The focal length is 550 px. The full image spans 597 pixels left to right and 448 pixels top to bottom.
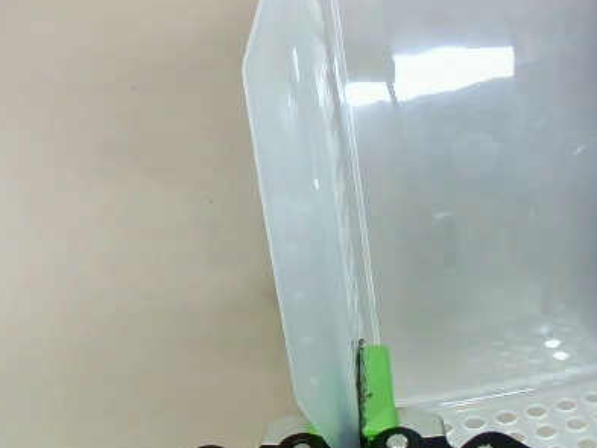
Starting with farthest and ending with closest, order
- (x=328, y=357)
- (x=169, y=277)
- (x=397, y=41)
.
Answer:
(x=169, y=277)
(x=397, y=41)
(x=328, y=357)

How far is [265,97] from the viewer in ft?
0.321

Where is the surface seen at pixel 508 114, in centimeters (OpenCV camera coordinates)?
(7.4, -3.8, 18.2)

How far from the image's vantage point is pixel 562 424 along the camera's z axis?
17.9cm

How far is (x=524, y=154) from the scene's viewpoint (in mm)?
184

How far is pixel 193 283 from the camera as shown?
214 millimetres

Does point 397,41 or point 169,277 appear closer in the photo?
point 397,41

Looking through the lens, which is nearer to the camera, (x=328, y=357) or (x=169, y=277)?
(x=328, y=357)

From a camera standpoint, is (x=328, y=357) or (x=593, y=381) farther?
(x=593, y=381)

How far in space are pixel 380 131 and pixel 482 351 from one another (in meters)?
0.095

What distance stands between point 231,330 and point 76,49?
127mm

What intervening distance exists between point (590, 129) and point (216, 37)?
140 millimetres

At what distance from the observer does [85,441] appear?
245mm

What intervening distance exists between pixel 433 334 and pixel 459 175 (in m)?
0.062

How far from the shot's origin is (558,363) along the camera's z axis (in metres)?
0.202

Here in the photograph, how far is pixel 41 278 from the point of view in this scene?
0.224 meters

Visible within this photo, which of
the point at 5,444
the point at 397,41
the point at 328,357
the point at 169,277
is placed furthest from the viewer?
the point at 5,444

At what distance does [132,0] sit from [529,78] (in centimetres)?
14.8

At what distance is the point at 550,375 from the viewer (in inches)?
8.00

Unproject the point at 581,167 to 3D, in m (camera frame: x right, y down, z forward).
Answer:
(0.103, -0.020, 0.183)

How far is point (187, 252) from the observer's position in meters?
0.211

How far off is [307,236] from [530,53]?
0.124 metres

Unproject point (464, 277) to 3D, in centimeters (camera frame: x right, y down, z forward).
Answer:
(6.1, 2.0, 19.7)
